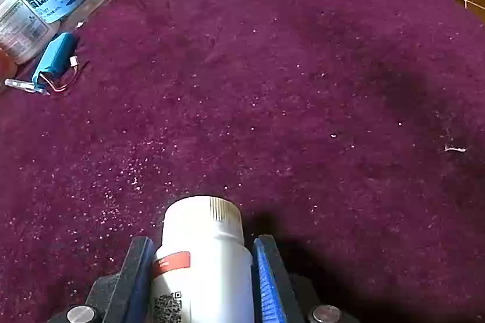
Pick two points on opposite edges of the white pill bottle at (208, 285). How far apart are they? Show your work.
Real size ≈ 2.9 cm
Endpoints: (151, 285), (251, 285)
Size in pixels = 251 − 151 = 100 px
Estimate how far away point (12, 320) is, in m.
0.17
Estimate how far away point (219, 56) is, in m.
0.21
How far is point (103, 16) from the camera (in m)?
0.36
